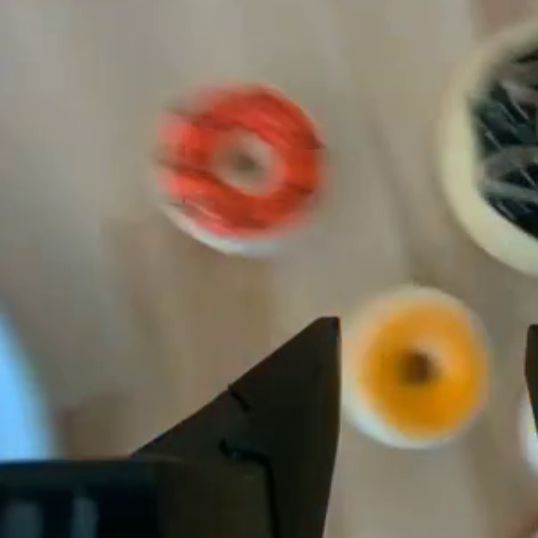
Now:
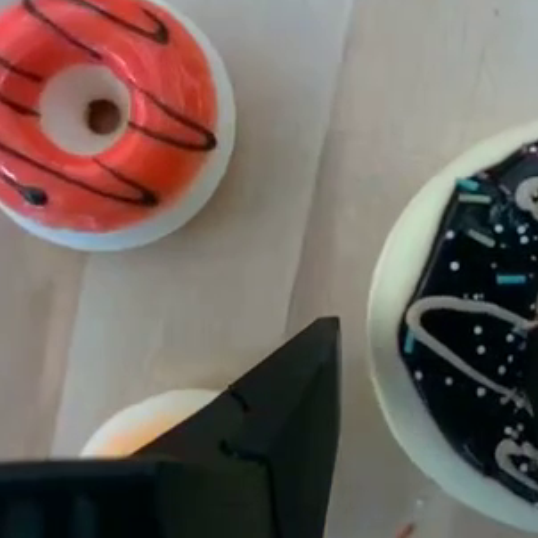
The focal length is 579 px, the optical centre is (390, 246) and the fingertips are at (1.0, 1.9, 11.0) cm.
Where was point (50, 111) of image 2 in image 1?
[219, 168]
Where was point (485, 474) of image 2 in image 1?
out of view
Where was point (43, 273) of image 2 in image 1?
[246, 280]
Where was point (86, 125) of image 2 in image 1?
[240, 169]
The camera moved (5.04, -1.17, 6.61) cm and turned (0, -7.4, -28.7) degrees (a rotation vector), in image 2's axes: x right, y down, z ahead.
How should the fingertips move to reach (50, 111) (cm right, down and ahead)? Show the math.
Same point in image 1: (219, 168)
Lens distortion: small
With the camera's turn undone = (219, 168) rotated by (0, 7.4, 28.7) degrees = (351, 117)
Parallax in x = 351 - 50 = 301 px
Pixels from centre = 351 - 390 = -39 px
Depth = (focal length × move right - pixels from centre × move ahead) / parallax = (579 × 5.04 - (-39) × 6.61) / 301 = (2918.16 - (-257.79)) / 301 = 3175.95 / 301 = 10.6 cm
Right of the camera = (x - centre x) × depth / focal length = (50 - 390) × 10.6 / 579 = -6.2 cm
Down from the camera = (y - centre y) × depth / focal length = (111 - 246) × 10.6 / 579 = -2.5 cm
From the fingertips = (right, down, depth) - fingertips = (-6.2, -2.5, 10.6) - (1.0, 1.9, 11.0) = (-7.2, -4.4, -0.4) cm
Between the fingers? no
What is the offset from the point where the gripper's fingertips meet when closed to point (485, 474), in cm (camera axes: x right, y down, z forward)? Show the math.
Same point in image 1: out of view, so can't triangulate
Depth ≈ 10.2 cm
Right of the camera = (x - centre x) × depth / focal length = (485 - 390) × 10.2 / 579 = 1.7 cm
Down from the camera = (y - centre y) × depth / focal length = (474 - 246) × 10.2 / 579 = 4.0 cm
From the fingertips = (right, down, depth) - fingertips = (1.7, 4.0, 10.2) - (1.0, 1.9, 11.0) = (0.7, 2.1, -0.8) cm
Between the fingers? maybe
